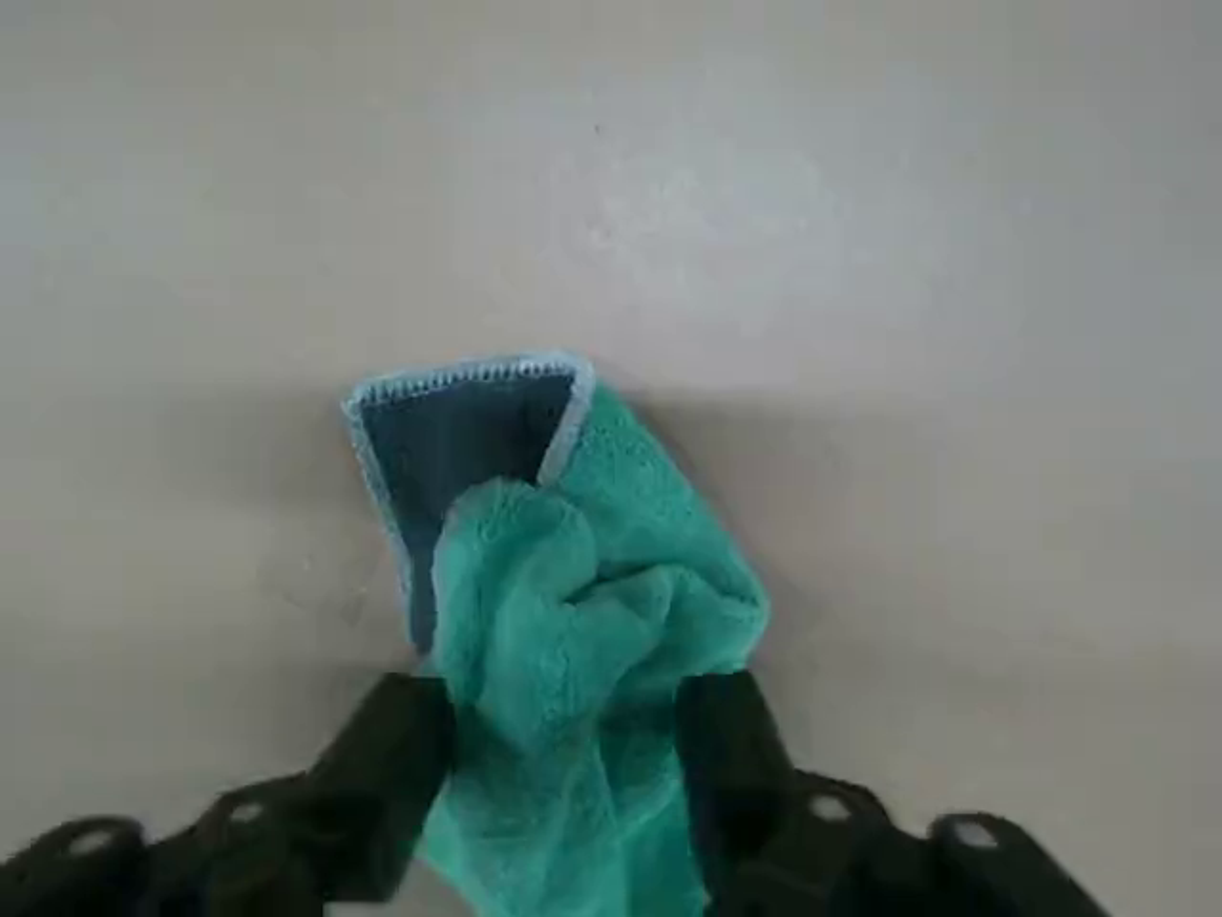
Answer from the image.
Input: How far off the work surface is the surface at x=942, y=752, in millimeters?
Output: 0 millimeters
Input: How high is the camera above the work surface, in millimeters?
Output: 175 millimeters
